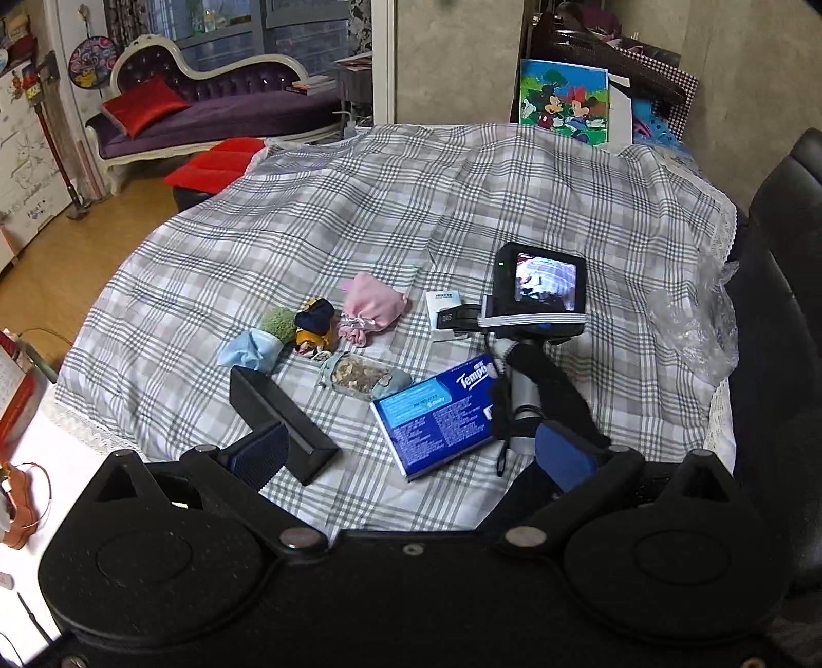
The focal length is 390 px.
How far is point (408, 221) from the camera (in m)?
0.737
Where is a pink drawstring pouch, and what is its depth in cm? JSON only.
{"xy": [371, 306], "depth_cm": 53.2}
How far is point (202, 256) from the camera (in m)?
0.649
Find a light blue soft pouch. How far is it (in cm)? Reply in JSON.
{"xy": [250, 350], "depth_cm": 48.5}
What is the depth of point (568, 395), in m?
0.297
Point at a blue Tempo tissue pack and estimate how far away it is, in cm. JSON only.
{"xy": [437, 416], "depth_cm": 41.7}
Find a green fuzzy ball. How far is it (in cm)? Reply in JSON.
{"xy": [278, 321], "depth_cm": 52.3}
